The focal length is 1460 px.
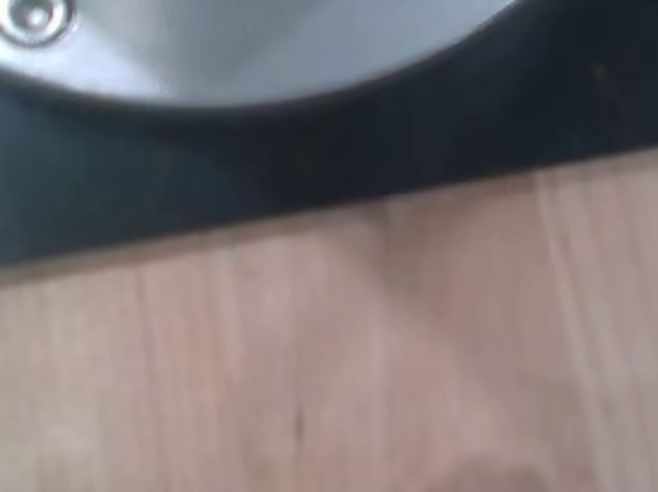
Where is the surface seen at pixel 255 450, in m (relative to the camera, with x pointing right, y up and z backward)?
(-0.009, -0.025, -0.185)

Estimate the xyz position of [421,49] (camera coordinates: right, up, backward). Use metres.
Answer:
(0.010, 0.022, -0.164)

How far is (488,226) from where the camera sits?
0.187 meters

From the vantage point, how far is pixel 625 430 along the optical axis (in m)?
0.185

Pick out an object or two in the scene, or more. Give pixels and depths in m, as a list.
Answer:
- black base plate (301,145): 0.165 m
- wooden table (421,399): 0.185 m

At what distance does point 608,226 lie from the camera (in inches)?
7.37

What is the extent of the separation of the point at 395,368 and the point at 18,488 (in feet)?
0.156

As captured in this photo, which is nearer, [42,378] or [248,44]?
[248,44]

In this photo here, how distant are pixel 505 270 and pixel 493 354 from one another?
0.42 inches

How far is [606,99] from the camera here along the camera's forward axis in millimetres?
183

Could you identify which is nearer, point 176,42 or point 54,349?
point 176,42

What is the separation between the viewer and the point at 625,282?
18.7 cm

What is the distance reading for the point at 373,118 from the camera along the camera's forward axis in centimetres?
16.5

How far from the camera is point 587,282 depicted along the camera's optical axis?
18.7 centimetres

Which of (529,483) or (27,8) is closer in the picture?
(27,8)

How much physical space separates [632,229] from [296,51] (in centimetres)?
5.5

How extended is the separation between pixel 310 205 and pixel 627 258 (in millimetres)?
44

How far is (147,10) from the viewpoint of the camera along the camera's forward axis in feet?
0.474
